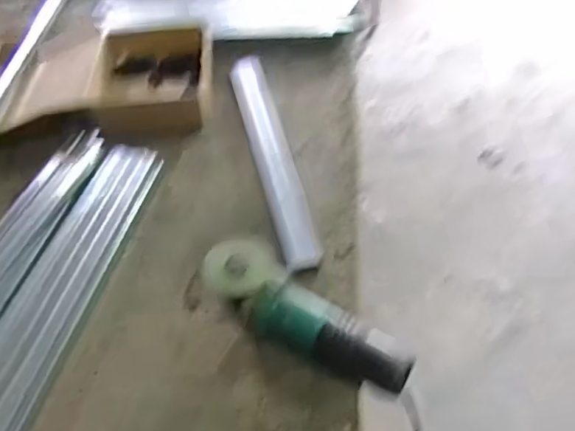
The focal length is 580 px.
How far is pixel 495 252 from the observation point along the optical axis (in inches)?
68.15

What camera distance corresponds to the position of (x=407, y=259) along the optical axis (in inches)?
68.50

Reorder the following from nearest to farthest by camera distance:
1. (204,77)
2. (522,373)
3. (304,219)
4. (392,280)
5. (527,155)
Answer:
(304,219)
(204,77)
(522,373)
(392,280)
(527,155)

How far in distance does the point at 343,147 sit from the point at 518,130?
4.313ft

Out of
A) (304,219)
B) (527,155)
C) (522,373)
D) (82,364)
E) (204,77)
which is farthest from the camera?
(527,155)

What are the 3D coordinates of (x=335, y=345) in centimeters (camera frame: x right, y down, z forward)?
(5.6, 15.0, 67.1)

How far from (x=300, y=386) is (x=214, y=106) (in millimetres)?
569

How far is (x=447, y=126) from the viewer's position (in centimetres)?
218.4

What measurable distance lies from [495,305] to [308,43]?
93.7 cm

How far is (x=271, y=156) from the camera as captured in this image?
3.147ft

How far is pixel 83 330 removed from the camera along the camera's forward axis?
75.6 cm

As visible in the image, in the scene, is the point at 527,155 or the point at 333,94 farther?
the point at 527,155

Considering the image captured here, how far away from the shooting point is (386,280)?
1.716 meters

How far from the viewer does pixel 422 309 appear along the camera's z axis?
1.668m

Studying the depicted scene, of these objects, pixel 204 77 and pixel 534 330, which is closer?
pixel 204 77

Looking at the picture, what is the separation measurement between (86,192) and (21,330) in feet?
0.793

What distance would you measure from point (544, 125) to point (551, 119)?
4.6 cm

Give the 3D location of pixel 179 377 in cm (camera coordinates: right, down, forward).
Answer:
(-13.2, 19.7, 70.4)

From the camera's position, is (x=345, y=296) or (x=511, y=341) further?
(x=511, y=341)

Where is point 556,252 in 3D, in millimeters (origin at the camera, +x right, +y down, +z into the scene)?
(796, 110, 1710)

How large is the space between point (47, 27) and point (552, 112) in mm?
1684

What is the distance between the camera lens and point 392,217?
1.775m

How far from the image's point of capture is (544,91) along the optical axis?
7.175 feet
